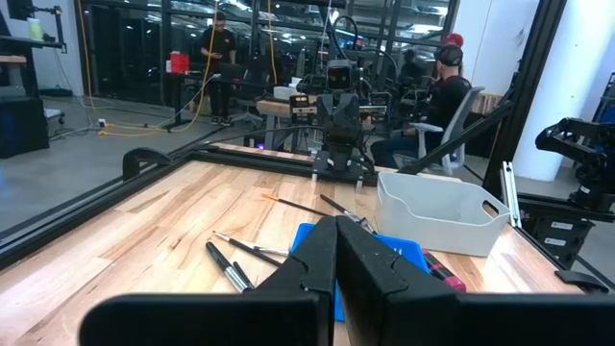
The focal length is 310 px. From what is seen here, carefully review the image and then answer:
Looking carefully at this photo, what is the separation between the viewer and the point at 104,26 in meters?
4.589

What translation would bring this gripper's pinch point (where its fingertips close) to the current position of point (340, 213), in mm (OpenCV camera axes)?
(49, 52, 479)

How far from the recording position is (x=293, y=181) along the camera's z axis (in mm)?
723

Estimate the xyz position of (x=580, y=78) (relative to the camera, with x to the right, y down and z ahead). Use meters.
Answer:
(3.254, -1.170, 3.687)

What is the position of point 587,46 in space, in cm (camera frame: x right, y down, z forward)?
(322.2, -149.7, 356.8)

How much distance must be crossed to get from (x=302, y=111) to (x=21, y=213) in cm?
233.4

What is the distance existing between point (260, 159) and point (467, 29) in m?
3.765

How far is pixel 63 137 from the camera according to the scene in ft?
11.665

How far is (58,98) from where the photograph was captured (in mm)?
4713

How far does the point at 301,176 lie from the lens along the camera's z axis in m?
0.758

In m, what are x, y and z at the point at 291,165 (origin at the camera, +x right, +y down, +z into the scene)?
(-0.045, -0.026, 0.789)

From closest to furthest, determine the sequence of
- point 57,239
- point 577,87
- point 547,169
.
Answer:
point 57,239
point 577,87
point 547,169

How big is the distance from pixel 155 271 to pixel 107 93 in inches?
222.52

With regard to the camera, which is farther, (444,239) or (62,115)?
(62,115)

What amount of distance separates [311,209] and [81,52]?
5.638 metres

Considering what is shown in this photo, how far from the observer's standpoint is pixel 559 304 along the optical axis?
35 millimetres

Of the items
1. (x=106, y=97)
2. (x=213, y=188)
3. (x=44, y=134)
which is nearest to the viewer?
(x=213, y=188)

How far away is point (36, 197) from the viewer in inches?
87.05

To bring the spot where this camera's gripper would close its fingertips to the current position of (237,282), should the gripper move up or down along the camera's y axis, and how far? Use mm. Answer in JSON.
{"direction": "down", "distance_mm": 106}

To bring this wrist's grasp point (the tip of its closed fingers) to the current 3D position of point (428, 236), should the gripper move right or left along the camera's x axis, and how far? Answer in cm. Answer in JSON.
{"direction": "right", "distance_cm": 17.6}

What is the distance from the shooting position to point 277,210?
1.869ft

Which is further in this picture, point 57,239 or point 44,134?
point 44,134

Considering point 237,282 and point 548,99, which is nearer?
point 237,282

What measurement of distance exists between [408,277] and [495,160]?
2.530 ft

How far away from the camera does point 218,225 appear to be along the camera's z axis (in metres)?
0.491

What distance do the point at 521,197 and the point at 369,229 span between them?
0.470 m

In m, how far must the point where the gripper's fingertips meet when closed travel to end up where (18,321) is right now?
0.345
